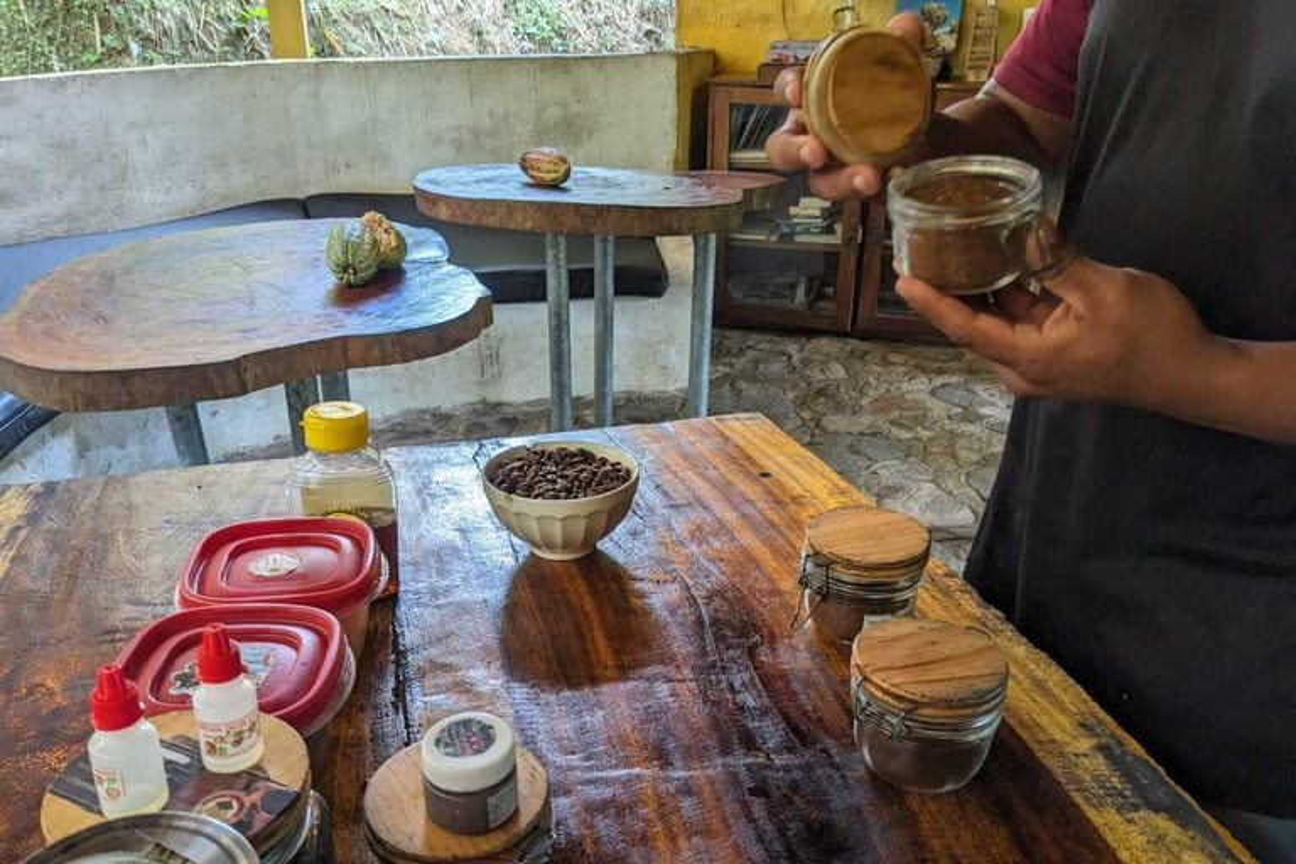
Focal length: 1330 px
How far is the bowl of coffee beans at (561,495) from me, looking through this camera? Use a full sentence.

The bowl of coffee beans at (561,495) sits 97.4 centimetres from the camera.

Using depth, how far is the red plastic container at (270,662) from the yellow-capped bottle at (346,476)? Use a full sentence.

The straight-line distance between the red plastic container at (270,662) and the yellow-capped bottle at (346,476) is 22.4 centimetres.

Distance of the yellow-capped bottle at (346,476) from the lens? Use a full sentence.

From where the picture was taken, the yellow-capped bottle at (346,476) is about 95.7 centimetres away.

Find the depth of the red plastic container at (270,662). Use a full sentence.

The camera sees the red plastic container at (270,662) at a depth of 75.6 centimetres.

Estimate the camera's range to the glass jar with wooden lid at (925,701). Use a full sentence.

The glass jar with wooden lid at (925,701) sits 74.1 centimetres from the camera.

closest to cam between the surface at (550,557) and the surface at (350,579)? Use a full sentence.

Between the surface at (350,579) and the surface at (550,557), the nearer to the camera turns out to be the surface at (350,579).

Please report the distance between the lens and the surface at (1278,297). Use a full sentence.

As far as I can tell, the surface at (1278,297) is 85.0 centimetres from the camera.

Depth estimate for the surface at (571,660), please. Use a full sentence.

The camera's distance to the surface at (571,660) comes out to 88.2 centimetres.

